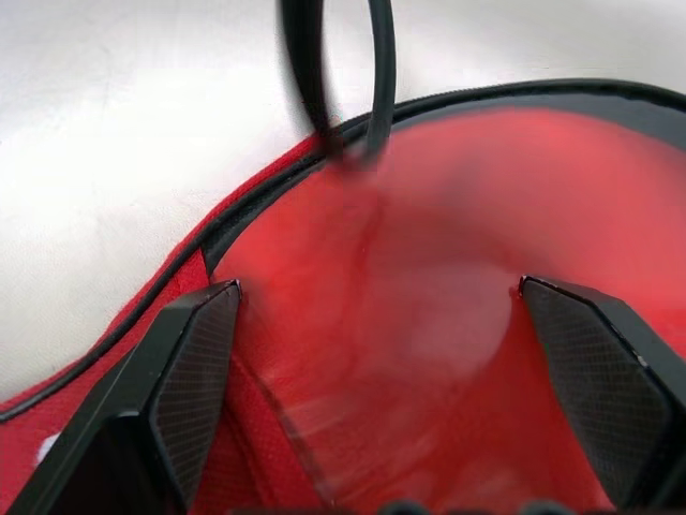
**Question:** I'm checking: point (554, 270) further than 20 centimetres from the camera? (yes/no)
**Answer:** No

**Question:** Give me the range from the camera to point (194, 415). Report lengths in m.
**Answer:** 0.071 metres

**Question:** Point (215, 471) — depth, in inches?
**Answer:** 3.1 inches

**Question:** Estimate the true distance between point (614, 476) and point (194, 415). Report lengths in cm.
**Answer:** 7.1 centimetres

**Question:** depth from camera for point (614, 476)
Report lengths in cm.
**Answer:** 6.9 centimetres

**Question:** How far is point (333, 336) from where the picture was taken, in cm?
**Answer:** 9.7 centimetres

